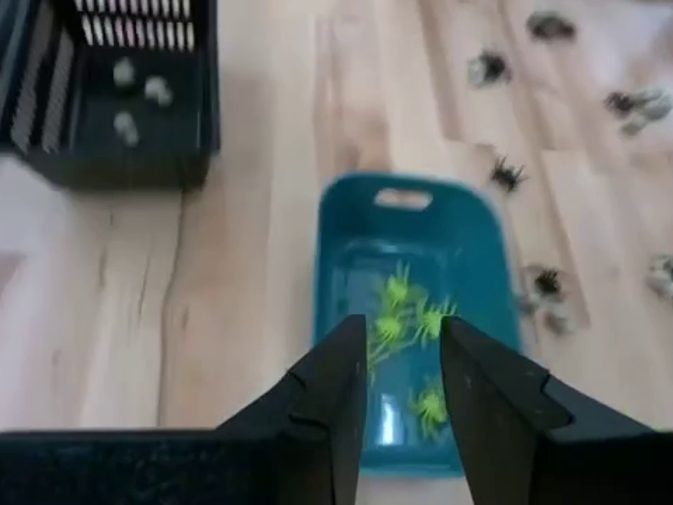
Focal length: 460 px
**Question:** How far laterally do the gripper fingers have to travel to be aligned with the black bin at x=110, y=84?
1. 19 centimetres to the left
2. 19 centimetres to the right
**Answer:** 1

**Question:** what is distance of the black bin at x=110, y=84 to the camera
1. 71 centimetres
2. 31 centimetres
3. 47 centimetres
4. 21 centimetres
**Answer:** 2

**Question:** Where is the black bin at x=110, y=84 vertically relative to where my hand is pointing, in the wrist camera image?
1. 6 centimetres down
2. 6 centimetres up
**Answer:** 2

